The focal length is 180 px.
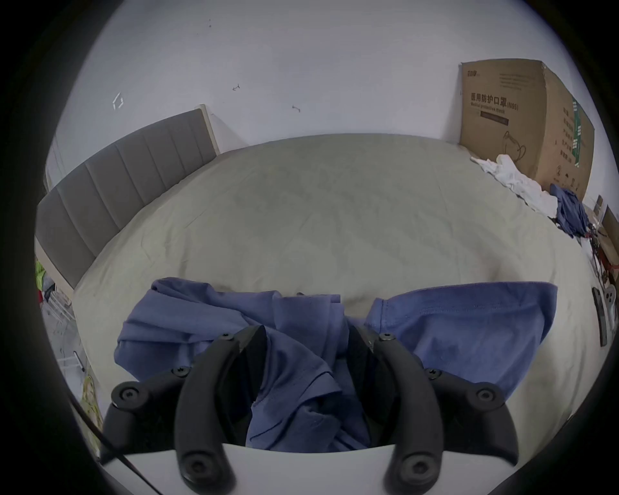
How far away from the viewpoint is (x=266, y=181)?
432 millimetres

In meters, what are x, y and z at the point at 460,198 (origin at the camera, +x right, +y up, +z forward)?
(0.306, 0.102, 0.281)

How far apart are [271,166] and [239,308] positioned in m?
0.479

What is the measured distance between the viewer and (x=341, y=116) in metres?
0.796

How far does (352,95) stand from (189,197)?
0.886 m

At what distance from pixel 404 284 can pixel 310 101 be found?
1008mm

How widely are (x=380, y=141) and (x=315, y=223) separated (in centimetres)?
59.7

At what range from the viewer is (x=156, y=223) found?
15.80 inches

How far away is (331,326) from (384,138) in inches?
33.11

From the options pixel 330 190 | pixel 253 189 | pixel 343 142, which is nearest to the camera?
pixel 330 190

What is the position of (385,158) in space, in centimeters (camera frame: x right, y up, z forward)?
(22.2, 26.6, 46.8)

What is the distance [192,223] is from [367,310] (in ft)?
1.244

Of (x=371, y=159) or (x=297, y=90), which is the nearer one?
(x=371, y=159)

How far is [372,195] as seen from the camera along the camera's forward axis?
12.33 inches

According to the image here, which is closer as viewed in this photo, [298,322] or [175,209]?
[298,322]

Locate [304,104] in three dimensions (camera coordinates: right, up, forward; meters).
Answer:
(-0.028, 0.767, 0.783)

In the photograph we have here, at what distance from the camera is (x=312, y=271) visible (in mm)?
211

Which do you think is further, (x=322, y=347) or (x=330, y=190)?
(x=330, y=190)

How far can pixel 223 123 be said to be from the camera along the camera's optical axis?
0.905 metres

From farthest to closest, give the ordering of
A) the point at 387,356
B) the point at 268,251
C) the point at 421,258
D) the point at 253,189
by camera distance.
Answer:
the point at 253,189, the point at 268,251, the point at 421,258, the point at 387,356

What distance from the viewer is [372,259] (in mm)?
210

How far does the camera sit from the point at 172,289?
0.174 meters

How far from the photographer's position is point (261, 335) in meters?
0.103
